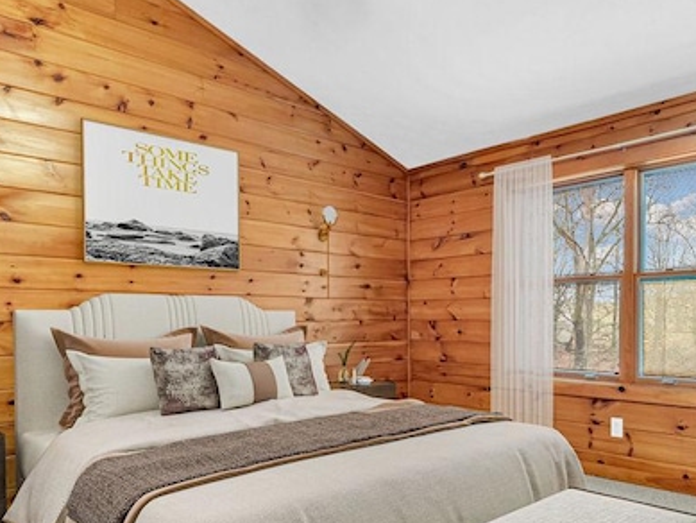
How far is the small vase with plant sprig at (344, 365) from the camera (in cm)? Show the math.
Edges: (350, 342), (346, 384)
Real size ≈ 32.6 cm
Apparent size = √((350 − 346)² + (384 − 342)²) = 42 px
Focal length ≈ 590 px
Depth = focal length × real size ÷ apparent size = 590 × 32.6 ÷ 42 = 458.0 cm
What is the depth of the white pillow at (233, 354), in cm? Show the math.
Edges: (213, 351), (253, 357)
Real size ≈ 22.2 cm
Apparent size = √((253 − 213)² + (357 − 351)²) = 40 px
Depth = focal length × real size ÷ apparent size = 590 × 22.2 ÷ 40 = 327.4 cm
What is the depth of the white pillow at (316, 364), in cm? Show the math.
Edges: (315, 341), (328, 391)
Real size ≈ 32.1 cm
Apparent size = √((328 − 315)² + (391 − 341)²) = 52 px
Depth = focal length × real size ÷ apparent size = 590 × 32.1 ÷ 52 = 364.2 cm
